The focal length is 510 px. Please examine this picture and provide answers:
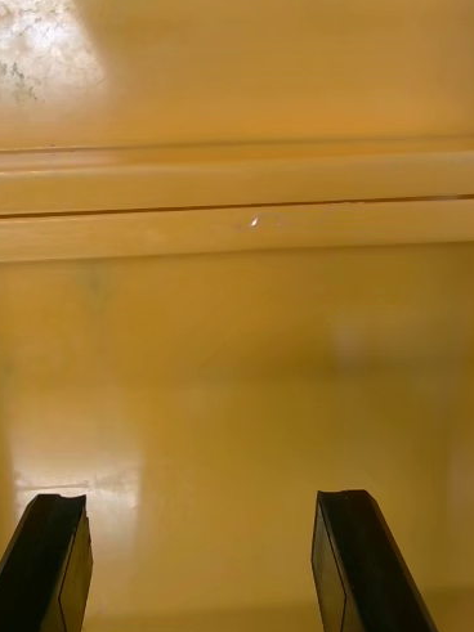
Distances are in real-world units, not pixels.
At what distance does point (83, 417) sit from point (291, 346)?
0.112m

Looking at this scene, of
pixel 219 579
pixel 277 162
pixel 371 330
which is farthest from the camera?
pixel 219 579

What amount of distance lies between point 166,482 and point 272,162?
0.186 metres

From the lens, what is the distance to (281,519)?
295 millimetres

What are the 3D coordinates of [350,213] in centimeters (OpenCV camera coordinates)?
(3.9, -3.6, 17.5)

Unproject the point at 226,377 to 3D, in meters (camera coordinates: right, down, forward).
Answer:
(-0.006, 0.031, 0.261)

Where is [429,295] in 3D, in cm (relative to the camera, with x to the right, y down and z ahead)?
(9.6, -1.1, 25.8)

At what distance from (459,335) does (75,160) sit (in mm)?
206

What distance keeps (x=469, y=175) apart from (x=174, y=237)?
4.08 inches

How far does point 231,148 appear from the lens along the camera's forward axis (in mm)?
221

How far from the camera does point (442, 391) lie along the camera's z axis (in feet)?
0.910

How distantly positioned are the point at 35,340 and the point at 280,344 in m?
0.121

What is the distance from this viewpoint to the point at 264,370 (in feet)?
0.859

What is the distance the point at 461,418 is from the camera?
0.284m

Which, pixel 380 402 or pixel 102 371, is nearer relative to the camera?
pixel 102 371

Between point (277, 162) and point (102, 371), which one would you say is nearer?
point (277, 162)

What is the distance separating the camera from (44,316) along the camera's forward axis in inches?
9.42

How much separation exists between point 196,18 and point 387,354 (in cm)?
18.4

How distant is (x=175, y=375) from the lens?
25.8cm

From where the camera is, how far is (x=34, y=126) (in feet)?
0.692

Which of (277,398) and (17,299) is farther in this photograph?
(277,398)

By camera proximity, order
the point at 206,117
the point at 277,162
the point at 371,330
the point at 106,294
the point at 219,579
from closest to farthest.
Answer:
the point at 277,162, the point at 206,117, the point at 106,294, the point at 371,330, the point at 219,579

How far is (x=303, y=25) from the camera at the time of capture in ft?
0.685
